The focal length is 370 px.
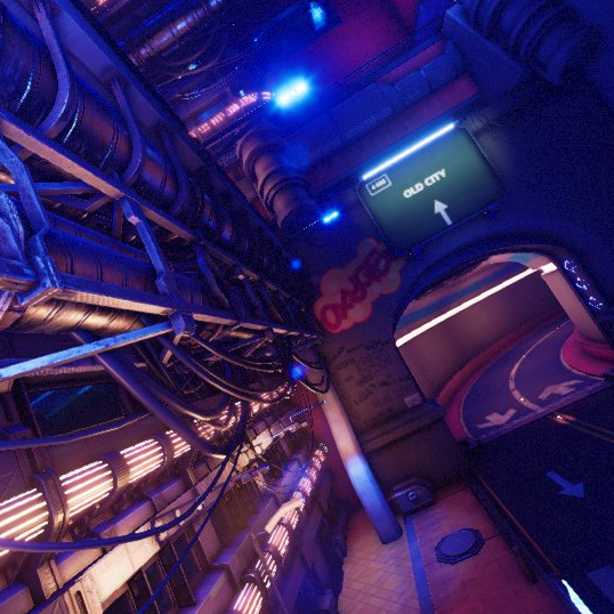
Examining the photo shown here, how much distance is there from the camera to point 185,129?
10.5 m

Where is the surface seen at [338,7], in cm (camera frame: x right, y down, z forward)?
(312, -3050, 3764)

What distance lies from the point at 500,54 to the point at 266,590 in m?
29.0

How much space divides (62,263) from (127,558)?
6.67m

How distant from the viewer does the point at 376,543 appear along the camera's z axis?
61.3 feet

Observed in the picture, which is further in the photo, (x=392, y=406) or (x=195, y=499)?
(x=392, y=406)

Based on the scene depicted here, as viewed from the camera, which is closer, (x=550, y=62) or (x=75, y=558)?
(x=75, y=558)

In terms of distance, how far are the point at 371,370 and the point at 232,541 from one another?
1357 cm

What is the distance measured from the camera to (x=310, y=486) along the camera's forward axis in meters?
18.2

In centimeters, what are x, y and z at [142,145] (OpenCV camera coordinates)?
(-280, -273, 613)

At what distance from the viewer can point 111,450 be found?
8.43 metres

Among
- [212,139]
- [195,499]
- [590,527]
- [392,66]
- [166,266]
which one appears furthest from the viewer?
[392,66]

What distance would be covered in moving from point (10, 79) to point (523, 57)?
25653 millimetres

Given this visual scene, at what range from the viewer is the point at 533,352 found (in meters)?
43.4

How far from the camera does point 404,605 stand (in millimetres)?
13518

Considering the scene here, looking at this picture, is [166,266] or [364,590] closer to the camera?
[166,266]

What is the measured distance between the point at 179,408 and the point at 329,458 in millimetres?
20537

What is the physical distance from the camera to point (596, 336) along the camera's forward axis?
28.7 metres

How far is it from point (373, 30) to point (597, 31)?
23.9 metres

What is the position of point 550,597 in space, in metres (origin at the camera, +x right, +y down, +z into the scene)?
(7.21, 8.63, 10.98)

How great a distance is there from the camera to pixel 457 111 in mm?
26075

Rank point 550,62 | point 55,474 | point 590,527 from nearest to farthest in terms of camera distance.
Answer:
point 55,474 → point 590,527 → point 550,62

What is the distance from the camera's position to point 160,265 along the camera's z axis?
577 cm
